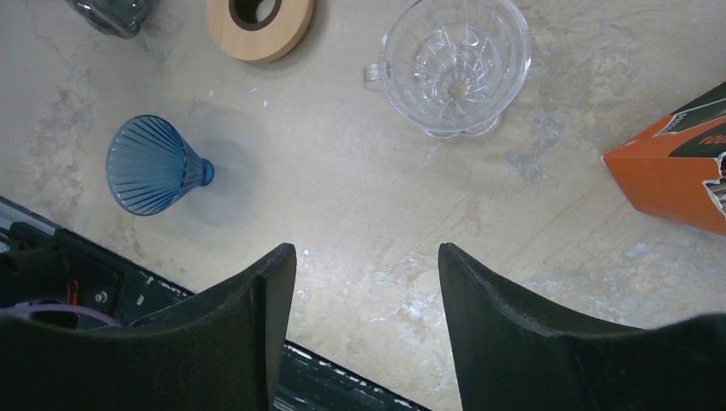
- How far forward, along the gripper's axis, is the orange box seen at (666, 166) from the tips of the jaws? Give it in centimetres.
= 7.5
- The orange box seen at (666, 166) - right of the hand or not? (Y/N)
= Y
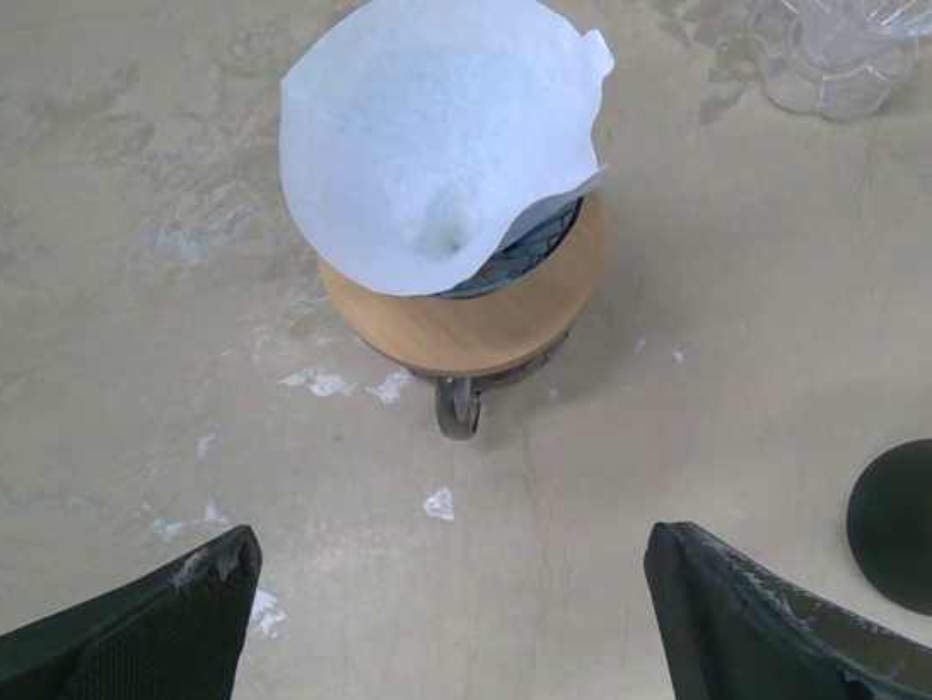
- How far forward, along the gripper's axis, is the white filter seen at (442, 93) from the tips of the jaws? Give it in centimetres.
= 18.2
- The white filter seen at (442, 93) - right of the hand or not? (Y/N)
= N
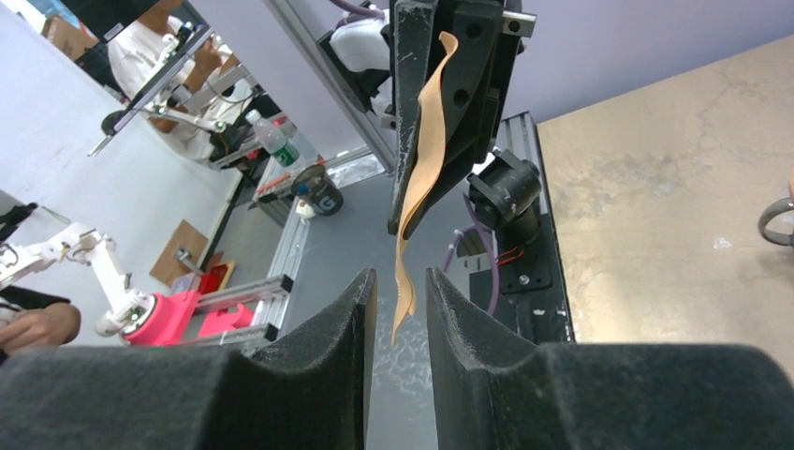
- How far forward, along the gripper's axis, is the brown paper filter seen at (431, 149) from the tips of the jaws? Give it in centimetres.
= 8.1
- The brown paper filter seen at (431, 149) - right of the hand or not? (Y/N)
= Y
